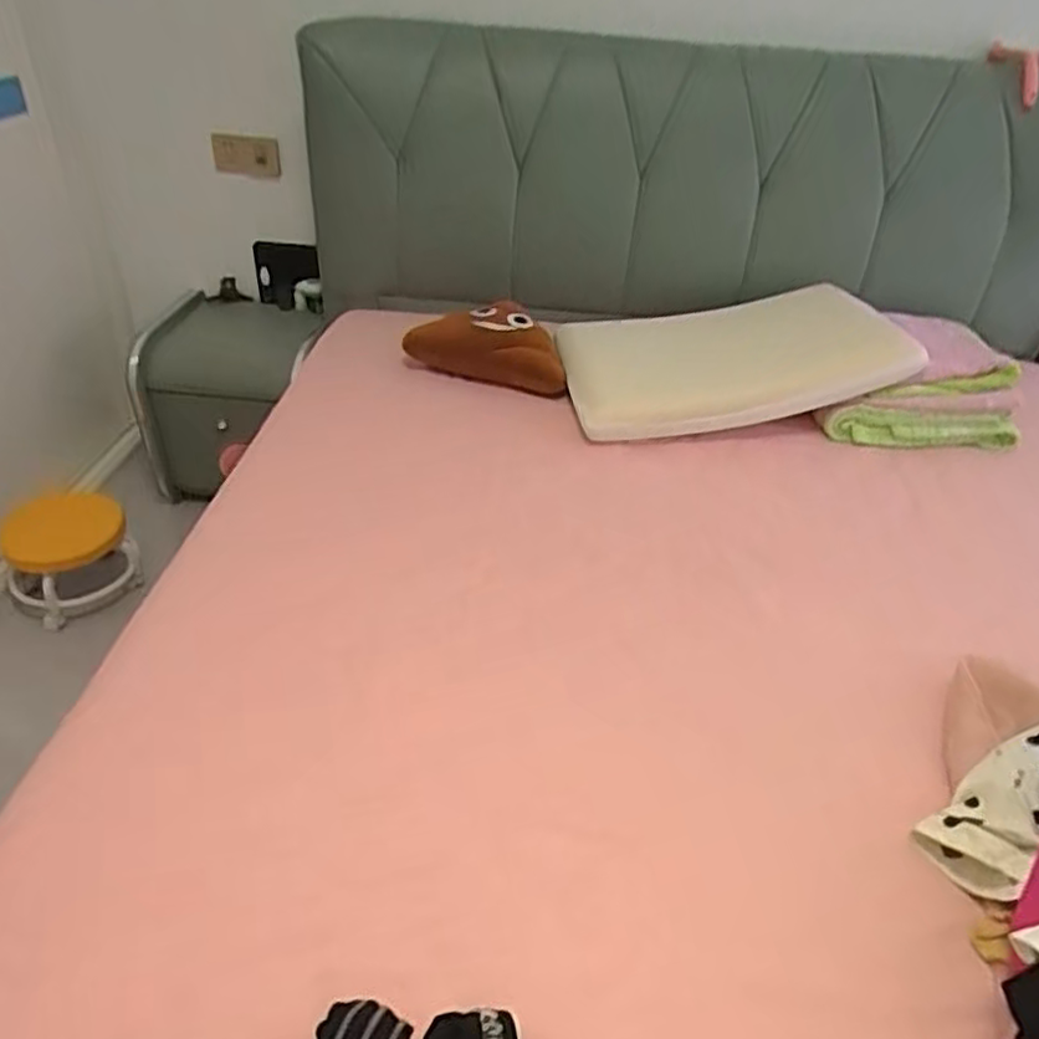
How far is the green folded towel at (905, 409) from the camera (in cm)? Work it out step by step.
Edges: (814, 416), (1012, 416)
Physical size: about 38.7 cm
Apparent size = 1012 - 814 = 198 px
Focal length: about 760 px
Depth = focal length * physical size / apparent size = 760 * 38.7 / 198 = 148.5 cm
